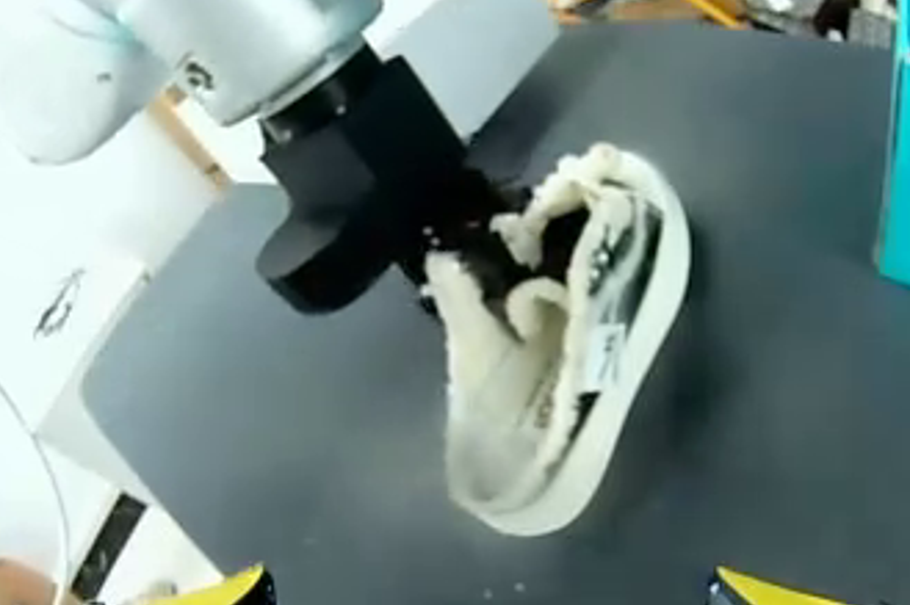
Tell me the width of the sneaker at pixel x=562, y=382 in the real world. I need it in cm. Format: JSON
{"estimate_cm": 12.4}
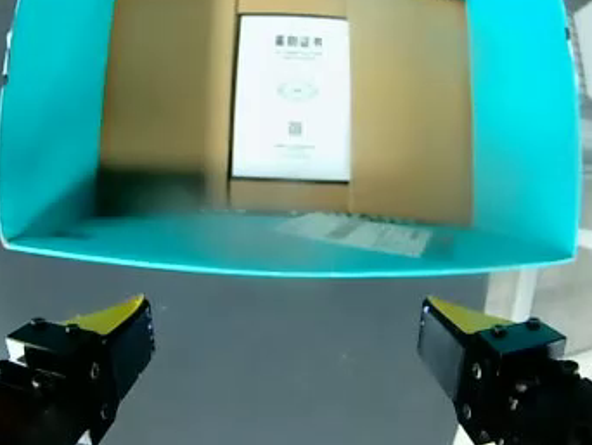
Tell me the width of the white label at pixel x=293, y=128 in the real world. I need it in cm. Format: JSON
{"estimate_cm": 10.9}
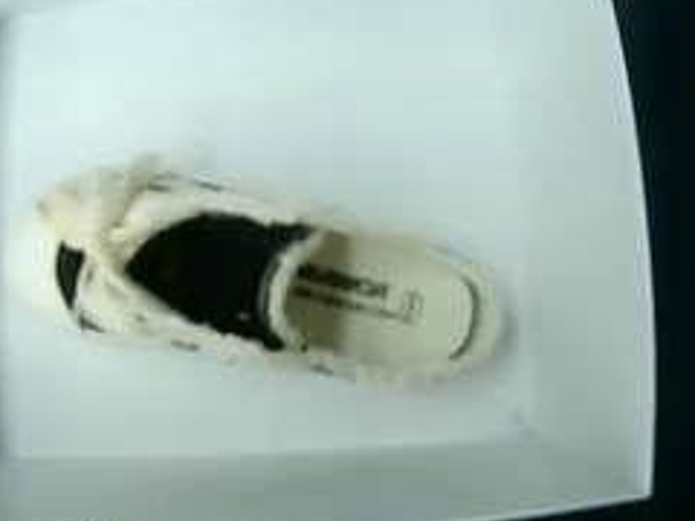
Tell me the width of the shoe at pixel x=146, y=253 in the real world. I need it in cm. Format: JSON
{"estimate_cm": 7.7}
